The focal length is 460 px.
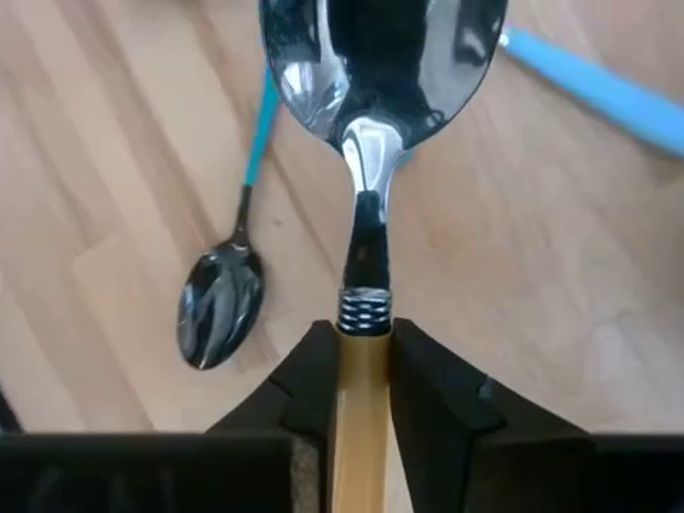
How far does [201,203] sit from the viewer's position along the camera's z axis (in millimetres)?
237

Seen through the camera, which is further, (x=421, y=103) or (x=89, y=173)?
(x=89, y=173)

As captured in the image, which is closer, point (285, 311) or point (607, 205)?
point (607, 205)

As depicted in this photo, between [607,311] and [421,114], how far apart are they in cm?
16.3

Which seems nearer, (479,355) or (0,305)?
(479,355)

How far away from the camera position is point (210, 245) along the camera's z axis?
0.240 metres

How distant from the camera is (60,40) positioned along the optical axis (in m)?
0.237

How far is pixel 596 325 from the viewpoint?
0.211m

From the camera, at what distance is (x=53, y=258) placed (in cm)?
26.1

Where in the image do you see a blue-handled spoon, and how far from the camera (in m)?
[230,271], 0.222 m

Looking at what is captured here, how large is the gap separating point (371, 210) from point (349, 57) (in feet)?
0.097

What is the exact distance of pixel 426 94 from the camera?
9.0 centimetres

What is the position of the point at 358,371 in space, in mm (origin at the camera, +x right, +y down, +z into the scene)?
(3, 23, 92)

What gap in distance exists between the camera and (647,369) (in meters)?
0.210

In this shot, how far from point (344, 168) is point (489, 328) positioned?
0.332 ft

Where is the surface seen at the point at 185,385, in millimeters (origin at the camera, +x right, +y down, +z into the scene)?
(-89, 73, 257)

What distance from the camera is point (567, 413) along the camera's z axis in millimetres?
220

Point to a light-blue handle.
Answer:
(610,93)

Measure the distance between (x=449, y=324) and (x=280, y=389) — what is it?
165 millimetres
